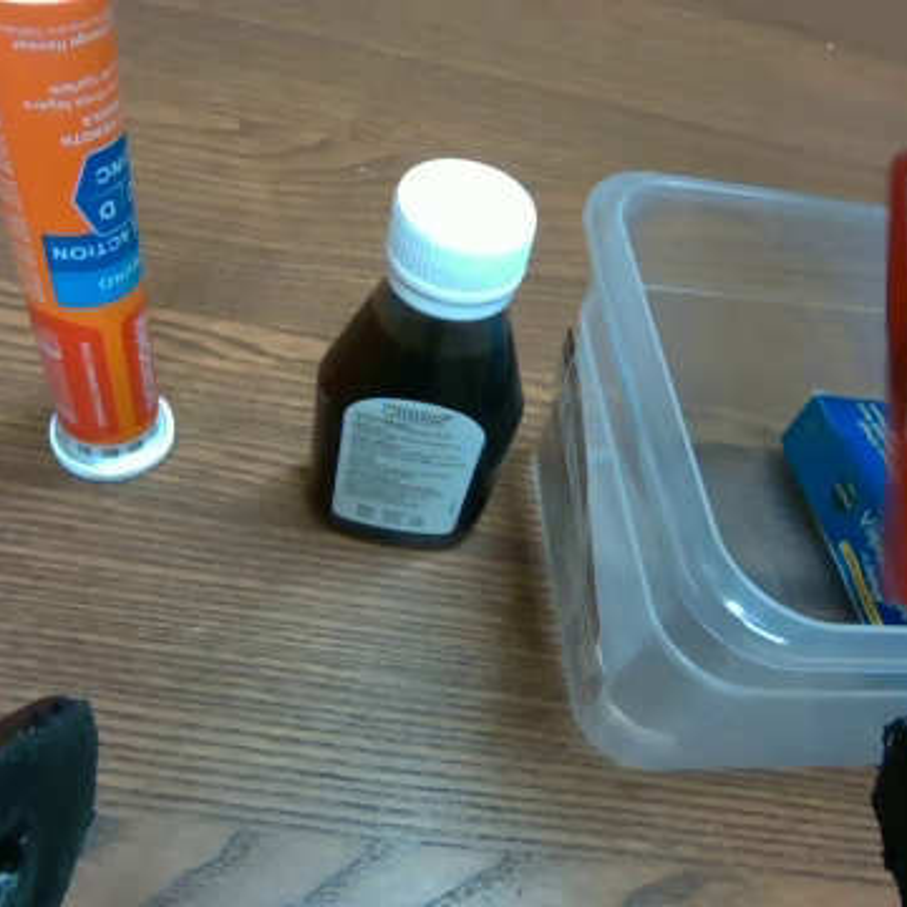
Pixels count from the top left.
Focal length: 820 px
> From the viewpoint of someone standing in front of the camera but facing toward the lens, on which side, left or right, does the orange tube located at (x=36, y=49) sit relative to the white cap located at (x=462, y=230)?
right
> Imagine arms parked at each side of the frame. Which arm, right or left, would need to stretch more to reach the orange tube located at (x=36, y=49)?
right
